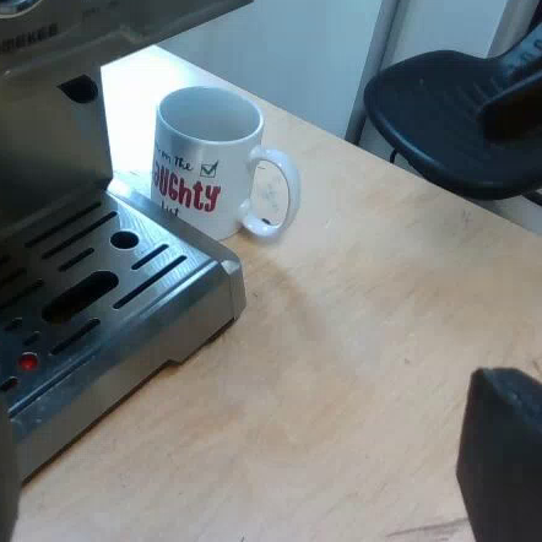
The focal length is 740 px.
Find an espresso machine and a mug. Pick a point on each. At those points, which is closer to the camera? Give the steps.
Espresso machine: pixel (3, 291), depth ≈ 44.2 cm
Mug: pixel (210, 152), depth ≈ 52.4 cm
Depths: 44.2 < 52.4
Answer: espresso machine
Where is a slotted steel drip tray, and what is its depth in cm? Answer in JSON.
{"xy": [65, 312], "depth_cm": 43.9}
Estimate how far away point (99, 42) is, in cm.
30.4
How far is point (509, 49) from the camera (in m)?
1.220
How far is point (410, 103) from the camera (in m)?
1.132
